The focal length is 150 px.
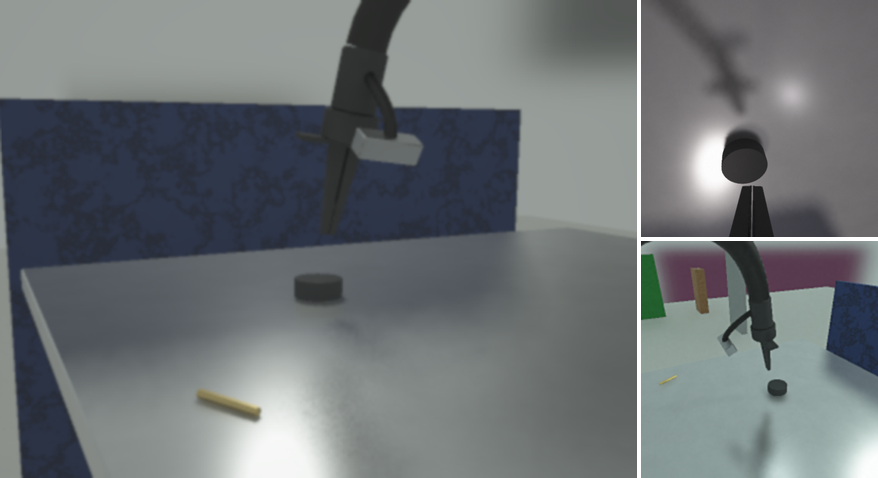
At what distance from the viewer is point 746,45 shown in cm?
15.5

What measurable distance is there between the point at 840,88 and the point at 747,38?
12.5 cm

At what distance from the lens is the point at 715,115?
0.182 metres

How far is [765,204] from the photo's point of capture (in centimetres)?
11.0

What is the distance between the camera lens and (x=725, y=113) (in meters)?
0.183

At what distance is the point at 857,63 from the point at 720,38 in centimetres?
15.6

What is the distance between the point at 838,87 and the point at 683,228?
33.0 cm

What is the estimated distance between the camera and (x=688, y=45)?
0.146 metres

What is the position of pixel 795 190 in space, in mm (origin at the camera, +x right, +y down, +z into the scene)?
(60, 122, 265)

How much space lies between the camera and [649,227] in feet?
0.812

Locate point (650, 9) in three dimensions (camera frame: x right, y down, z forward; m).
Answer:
(-0.094, -0.095, 0.129)

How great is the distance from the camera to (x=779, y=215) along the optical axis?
288 mm

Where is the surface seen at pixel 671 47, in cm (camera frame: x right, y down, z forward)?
(-8.4, -6.9, 14.4)

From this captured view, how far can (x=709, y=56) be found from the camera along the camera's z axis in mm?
153

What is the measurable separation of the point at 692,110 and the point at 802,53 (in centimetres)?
13.7

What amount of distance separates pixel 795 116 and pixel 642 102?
0.178 m

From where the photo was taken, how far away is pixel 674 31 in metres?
0.139
